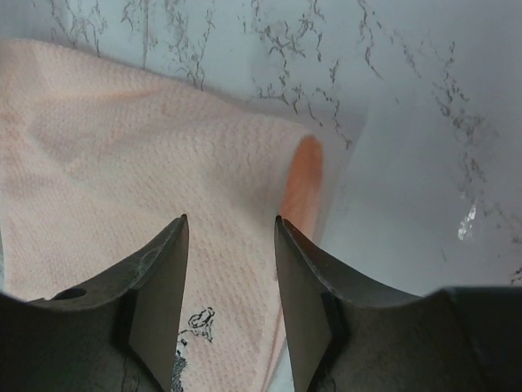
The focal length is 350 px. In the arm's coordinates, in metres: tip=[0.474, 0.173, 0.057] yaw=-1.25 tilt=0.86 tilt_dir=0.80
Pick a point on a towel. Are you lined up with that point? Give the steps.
Towel: pixel (110, 150)
Going straight down, the gripper lands at: (247, 219)
Error right in the image ≈ -0.090 m
Error up in the image ≈ 0.031 m
Image right, in the arm's axes = (cos(yaw), sin(yaw)) = (cos(-1.25), sin(-1.25)) = (0.315, -0.949)
Image up, in the arm's axes = (-sin(yaw), cos(yaw)) = (0.949, 0.315)
Move = error right × image right + error up × image up = -0.090 × (0.315, -0.949) + 0.031 × (0.949, 0.315) = (0.001, 0.095) m
Target = tip + move = (0.474, 0.173) + (0.001, 0.095) = (0.475, 0.268) m
Distance to move = √(0.001² + 0.095²) = 0.095 m
Lined up (within 0.02 m)? 0.095 ≥ 0.02, so no
